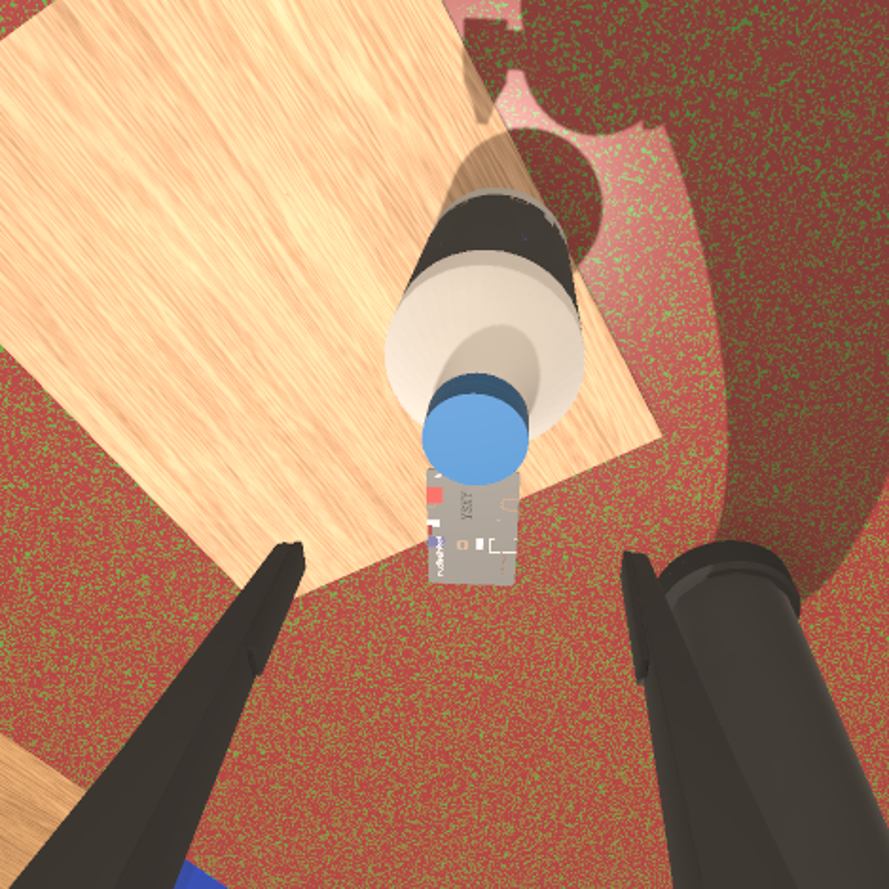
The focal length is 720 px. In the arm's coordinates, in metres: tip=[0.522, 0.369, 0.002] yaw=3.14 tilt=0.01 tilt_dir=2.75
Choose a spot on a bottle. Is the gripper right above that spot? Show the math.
Bottle: pixel (488, 334)
Spot straight below the gripper: (483, 399)
Error right in the picture ≈ 0.000 m
Error up in the picture ≈ 0.006 m
Picture right, in the arm's axes = (cos(yaw), sin(yaw)) = (cos(3.14), sin(3.14)) = (-1.000, 0.002)
Picture up, in the arm's axes = (-sin(yaw), cos(yaw)) = (-0.002, -1.000)
Move = error right · picture right + error up · picture up = 0.000 · (-1.000, 0.002) + 0.006 · (-0.002, -1.000) = (0.000, -0.006) m
Target = tip + move = (0.522, 0.369) + (0.000, -0.006) = (0.522, 0.363) m
Length of the move = √(0.000² + (-0.006)²) = 0.006 m
Lined up (within 0.02 m)? 0.006 < 0.02, so yes
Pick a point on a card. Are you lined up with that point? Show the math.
Card: pixel (472, 531)
Spot straight below the gripper: (483, 399)
Error right in the picture ≈ -0.017 m
Error up in the picture ≈ -0.180 m
Picture right, in the arm's axes = (cos(yaw), sin(yaw)) = (cos(3.14), sin(3.14)) = (-1.000, 0.002)
Picture up, in the arm's axes = (-sin(yaw), cos(yaw)) = (-0.002, -1.000)
Move = error right · picture right + error up · picture up = -0.017 · (-1.000, 0.002) + (-0.180) · (-0.002, -1.000) = (0.017, 0.180) m
Target = tip + move = (0.522, 0.369) + (0.017, 0.180) = (0.539, 0.549) m
Length of the move = √(0.017² + 0.180²) = 0.181 m
Lined up (within 0.02 m)? 0.181 ≥ 0.02, so no
